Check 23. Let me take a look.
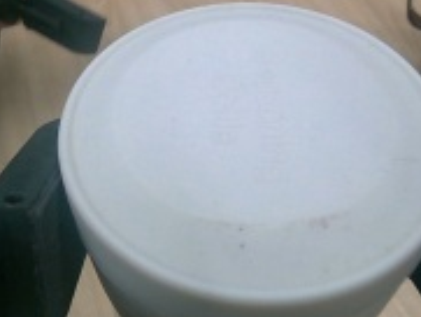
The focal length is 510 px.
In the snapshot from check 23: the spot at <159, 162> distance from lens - 7.2 centimeters
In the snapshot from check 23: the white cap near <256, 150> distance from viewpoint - 7.3 centimeters
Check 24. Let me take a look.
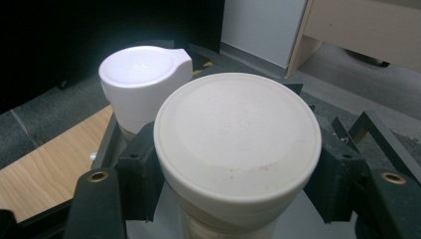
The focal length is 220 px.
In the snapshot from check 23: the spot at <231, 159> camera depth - 7.2 centimeters
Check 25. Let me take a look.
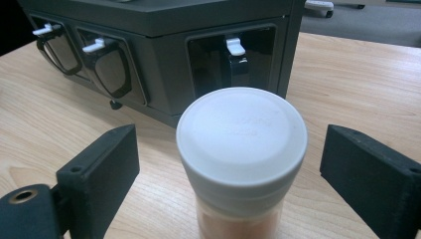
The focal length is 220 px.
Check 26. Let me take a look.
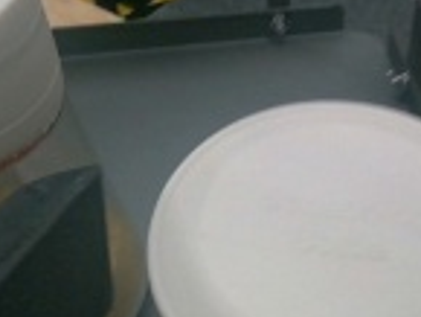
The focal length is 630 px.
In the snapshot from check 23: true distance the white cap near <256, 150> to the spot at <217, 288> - 2.1 centimeters
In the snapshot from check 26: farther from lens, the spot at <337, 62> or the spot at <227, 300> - the spot at <337, 62>
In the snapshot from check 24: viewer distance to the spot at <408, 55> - 111.2 centimeters
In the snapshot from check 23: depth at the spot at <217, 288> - 6.3 centimeters
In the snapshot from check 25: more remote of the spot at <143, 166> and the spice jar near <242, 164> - the spot at <143, 166>
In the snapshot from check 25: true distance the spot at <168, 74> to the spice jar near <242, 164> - 16.3 centimeters
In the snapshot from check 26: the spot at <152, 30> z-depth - 36.6 centimeters
